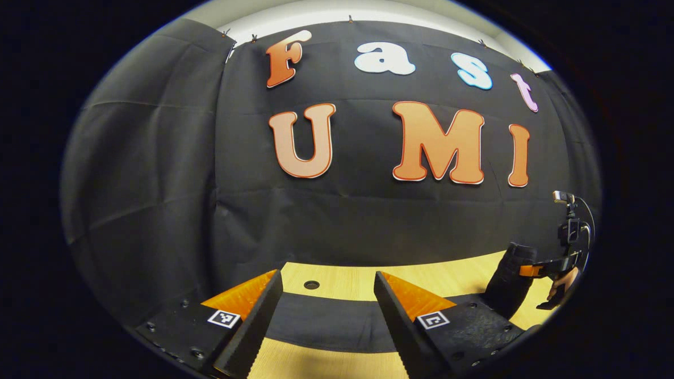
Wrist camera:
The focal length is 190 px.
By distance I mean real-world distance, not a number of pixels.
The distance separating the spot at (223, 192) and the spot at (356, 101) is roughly 31 inches.
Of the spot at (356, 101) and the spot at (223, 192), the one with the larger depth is the spot at (223, 192).
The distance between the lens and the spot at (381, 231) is 24 inches.
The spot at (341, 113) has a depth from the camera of 25 inches.
